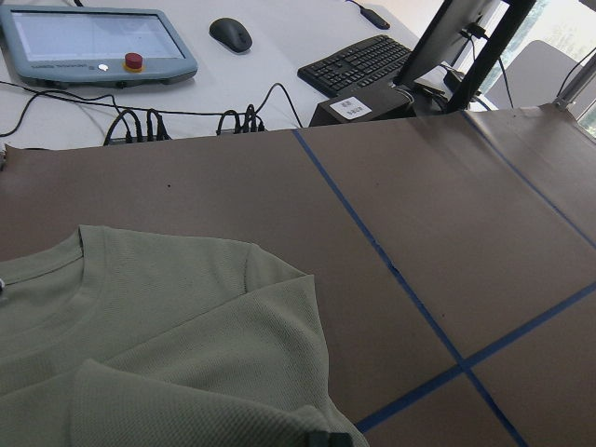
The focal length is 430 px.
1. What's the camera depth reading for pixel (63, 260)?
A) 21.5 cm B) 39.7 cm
B)
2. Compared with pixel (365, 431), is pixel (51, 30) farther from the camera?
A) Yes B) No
A)
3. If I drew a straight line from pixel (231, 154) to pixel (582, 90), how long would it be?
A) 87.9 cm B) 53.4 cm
A)
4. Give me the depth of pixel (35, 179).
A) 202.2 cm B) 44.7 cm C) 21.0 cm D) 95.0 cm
B)
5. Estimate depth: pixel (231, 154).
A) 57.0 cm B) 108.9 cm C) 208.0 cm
A)
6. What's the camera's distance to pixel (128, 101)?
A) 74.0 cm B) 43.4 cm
A)
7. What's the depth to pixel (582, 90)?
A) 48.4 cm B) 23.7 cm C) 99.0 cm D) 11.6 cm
C)
